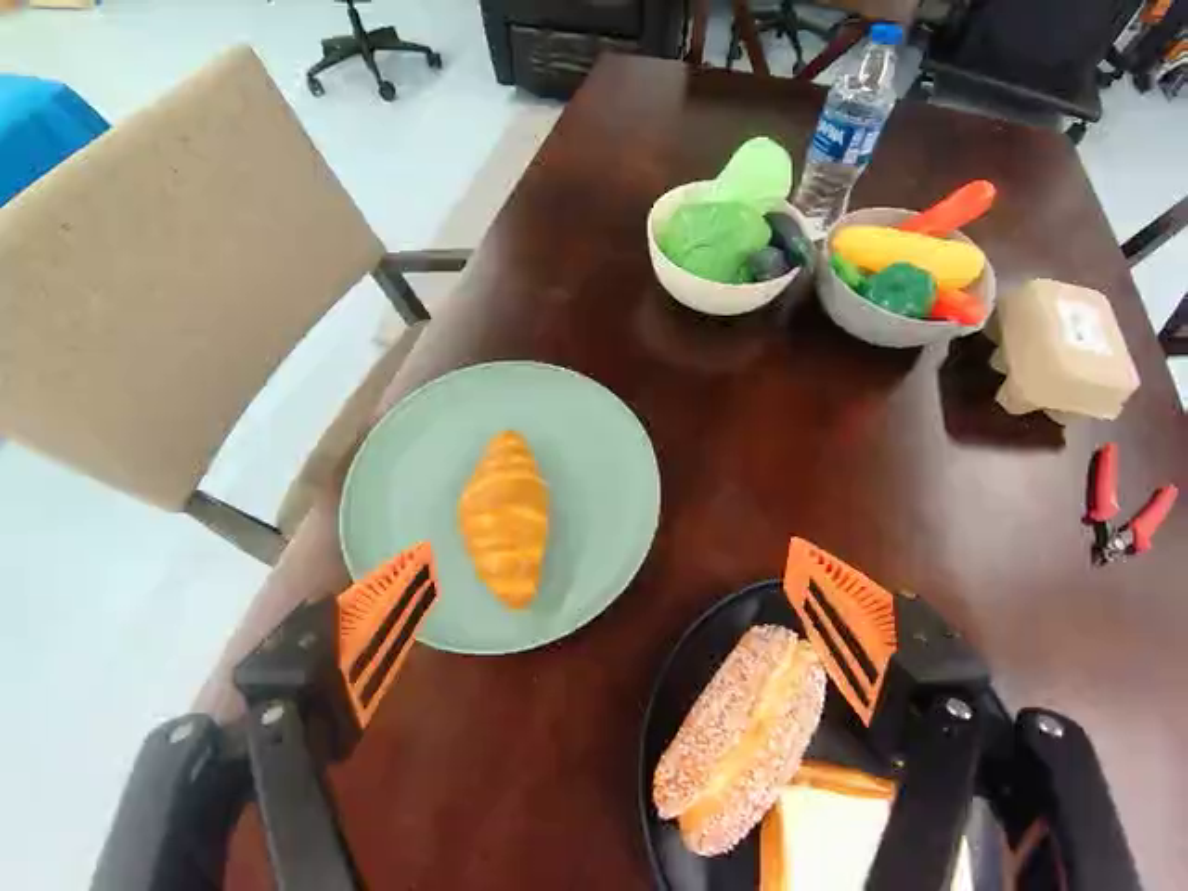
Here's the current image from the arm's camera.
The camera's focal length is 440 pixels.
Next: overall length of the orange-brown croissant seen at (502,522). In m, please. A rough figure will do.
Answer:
0.14
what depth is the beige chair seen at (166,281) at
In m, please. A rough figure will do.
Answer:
0.49
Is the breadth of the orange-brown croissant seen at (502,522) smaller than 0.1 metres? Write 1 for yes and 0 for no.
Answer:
1
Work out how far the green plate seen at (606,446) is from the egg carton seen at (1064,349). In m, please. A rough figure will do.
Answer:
0.42
